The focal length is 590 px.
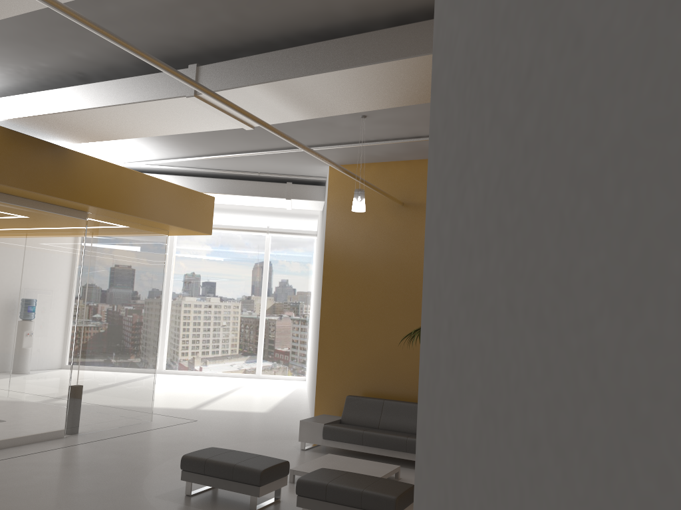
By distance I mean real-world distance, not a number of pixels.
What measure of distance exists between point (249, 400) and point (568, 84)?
12.9 m

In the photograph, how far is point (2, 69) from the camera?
262 inches

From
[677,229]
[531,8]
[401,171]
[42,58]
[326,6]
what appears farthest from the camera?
[401,171]

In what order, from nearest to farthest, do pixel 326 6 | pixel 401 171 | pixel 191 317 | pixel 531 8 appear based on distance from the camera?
pixel 531 8 < pixel 326 6 < pixel 401 171 < pixel 191 317

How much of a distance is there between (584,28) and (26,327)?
336 inches

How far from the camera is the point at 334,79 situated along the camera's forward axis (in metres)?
5.27

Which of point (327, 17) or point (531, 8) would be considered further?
point (327, 17)

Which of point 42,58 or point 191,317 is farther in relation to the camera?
point 191,317

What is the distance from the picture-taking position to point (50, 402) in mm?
8271

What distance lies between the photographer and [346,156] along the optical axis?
30.9ft

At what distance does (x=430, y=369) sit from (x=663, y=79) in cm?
111

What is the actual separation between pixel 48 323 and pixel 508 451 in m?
8.47

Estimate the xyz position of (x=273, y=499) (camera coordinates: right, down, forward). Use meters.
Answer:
(-0.70, 2.55, 6.14)

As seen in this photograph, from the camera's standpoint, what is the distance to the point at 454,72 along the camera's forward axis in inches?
61.3

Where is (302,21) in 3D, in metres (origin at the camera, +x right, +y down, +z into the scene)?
(-0.34, -2.05, 5.18)

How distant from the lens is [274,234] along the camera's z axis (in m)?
15.3

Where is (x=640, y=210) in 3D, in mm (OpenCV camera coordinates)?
(333, -50, 655)

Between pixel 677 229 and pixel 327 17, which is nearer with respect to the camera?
pixel 677 229

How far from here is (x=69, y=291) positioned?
8.53 metres

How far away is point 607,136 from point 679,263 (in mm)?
221

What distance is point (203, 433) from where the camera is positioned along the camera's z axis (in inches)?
366

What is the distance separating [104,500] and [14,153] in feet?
14.0

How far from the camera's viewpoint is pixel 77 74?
666cm
